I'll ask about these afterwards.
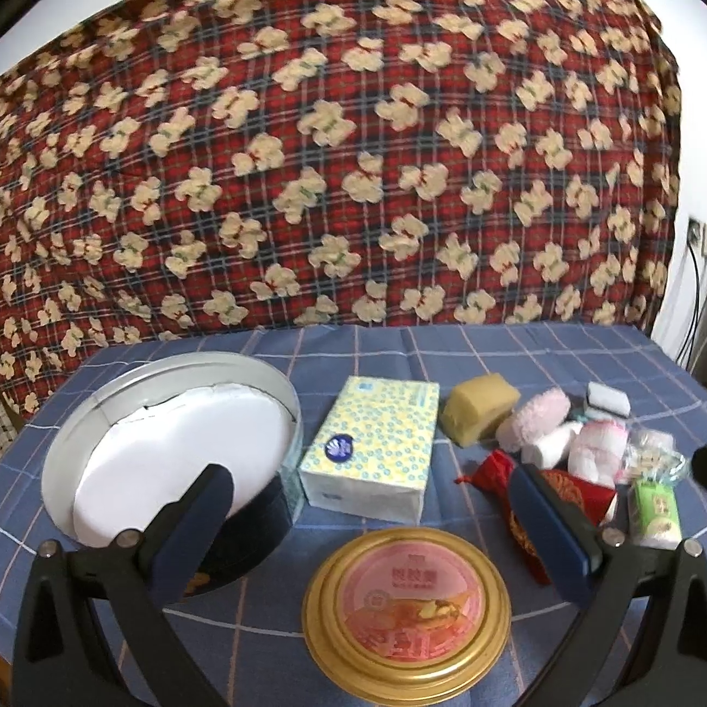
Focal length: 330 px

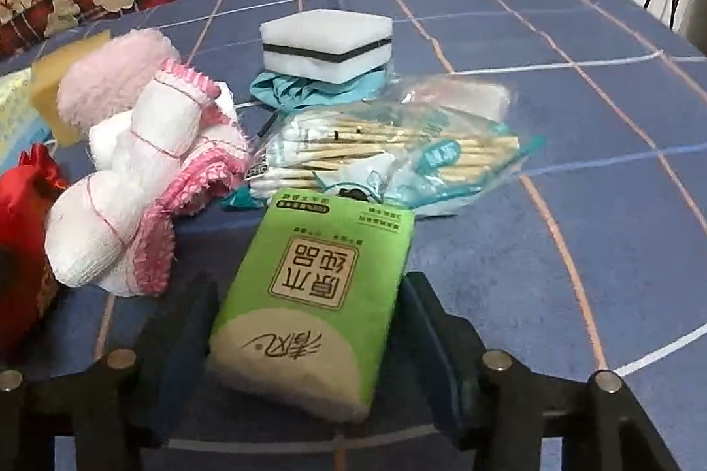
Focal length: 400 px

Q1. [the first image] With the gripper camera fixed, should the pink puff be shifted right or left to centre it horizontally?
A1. left

